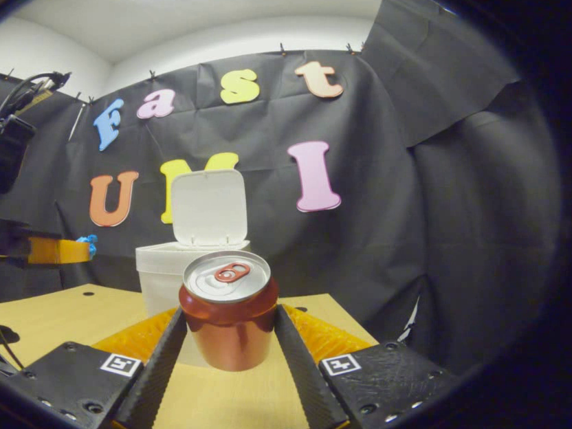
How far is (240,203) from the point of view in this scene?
51.2 centimetres

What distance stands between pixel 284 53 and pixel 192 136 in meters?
0.763

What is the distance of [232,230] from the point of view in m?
0.512

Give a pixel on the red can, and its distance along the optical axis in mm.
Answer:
(230, 315), 103 mm

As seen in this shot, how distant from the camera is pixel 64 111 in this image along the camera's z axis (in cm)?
69.7

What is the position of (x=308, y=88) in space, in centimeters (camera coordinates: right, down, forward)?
(14.6, -66.8, 87.9)

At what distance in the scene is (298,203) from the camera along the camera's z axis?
0.829 metres

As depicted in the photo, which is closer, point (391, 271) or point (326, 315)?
point (326, 315)

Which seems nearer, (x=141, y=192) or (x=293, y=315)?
(x=293, y=315)

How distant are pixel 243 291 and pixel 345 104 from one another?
1.003 metres

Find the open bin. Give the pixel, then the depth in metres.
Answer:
(165, 270), 0.311 metres

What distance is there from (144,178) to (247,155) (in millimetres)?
492

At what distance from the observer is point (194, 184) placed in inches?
20.02

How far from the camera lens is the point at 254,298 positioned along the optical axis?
0.112 meters

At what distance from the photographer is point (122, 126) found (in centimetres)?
84.9

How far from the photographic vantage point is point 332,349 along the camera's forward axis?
85mm

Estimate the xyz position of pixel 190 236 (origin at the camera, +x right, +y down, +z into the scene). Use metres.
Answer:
(-0.235, 0.063, 0.507)

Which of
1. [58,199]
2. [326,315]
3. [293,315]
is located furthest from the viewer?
[58,199]

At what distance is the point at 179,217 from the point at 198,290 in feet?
1.499
